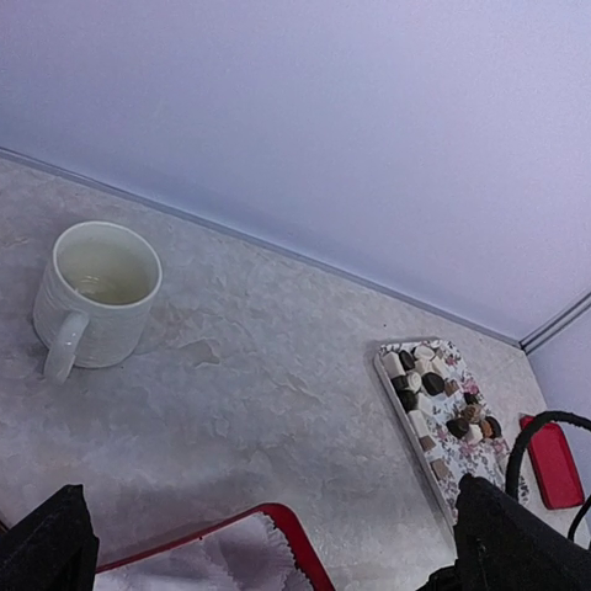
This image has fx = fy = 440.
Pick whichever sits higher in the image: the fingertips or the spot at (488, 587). the fingertips
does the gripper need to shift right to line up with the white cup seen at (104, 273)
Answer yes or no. no
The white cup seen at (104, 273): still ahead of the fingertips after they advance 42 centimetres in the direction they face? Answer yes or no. no
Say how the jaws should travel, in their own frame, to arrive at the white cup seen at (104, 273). 14.7 centimetres left; 5.8 centimetres down; 28.1 centimetres forward
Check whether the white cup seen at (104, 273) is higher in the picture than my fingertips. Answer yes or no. yes
